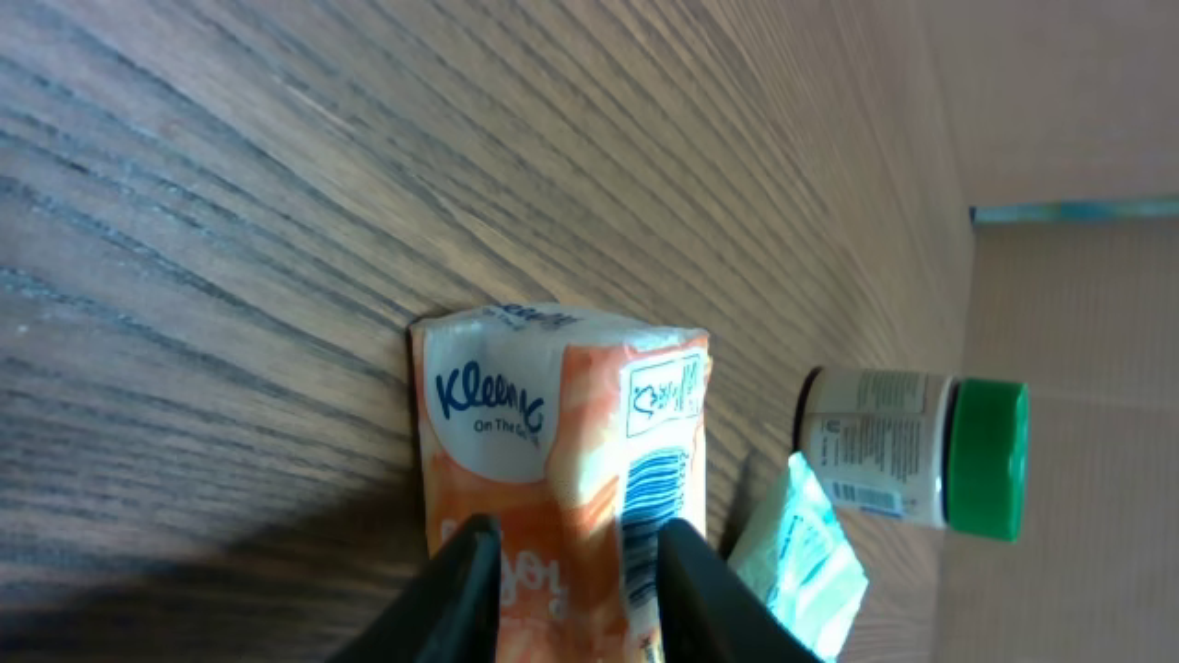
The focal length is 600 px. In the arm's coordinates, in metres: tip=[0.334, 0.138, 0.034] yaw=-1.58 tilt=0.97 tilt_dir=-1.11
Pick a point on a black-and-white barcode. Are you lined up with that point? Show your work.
Black-and-white barcode: at (656, 472)
Going straight down, the gripper lands at: (583, 548)
Gap right in the picture ~ 0.006 m
Gap up in the picture ~ 0.013 m
Picture right, in the arm's axes = (cos(yaw), sin(yaw)) = (cos(-1.58), sin(-1.58)) = (-0.009, -1.000)
Picture up, in the arm's axes = (-sin(yaw), cos(yaw)) = (1.000, -0.009)
Move = gap right * picture right + gap up * picture up = 0.006 * (-0.009, -1.000) + 0.013 * (1.000, -0.009) = (0.013, -0.006) m
New position = tip + move = (0.334, 0.138) + (0.013, -0.006) = (0.347, 0.132) m
Length of the move = sqrt(0.013**2 + (-0.006)**2) = 0.014 m
Lined up (within 0.02 m)? 0.014 < 0.02, so yes
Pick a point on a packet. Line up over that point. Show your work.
Packet: at (562, 385)
Going straight down, the gripper lands at: (583, 548)
Gap right in the picture ~ -0.006 m
Gap up in the picture ~ 0.027 m
Picture right, in the arm's axes = (cos(yaw), sin(yaw)) = (cos(-1.58), sin(-1.58)) = (-0.009, -1.000)
Picture up, in the arm's axes = (-sin(yaw), cos(yaw)) = (1.000, -0.009)
Move = gap right * picture right + gap up * picture up = -0.006 * (-0.009, -1.000) + 0.027 * (1.000, -0.009) = (0.027, 0.006) m
New position = tip + move = (0.334, 0.138) + (0.027, 0.006) = (0.361, 0.144) m
Length of the move = sqrt(0.027**2 + 0.006**2) = 0.028 m
Lined up before the move (within 0.02 m)? 0.028 >= 0.02, so no
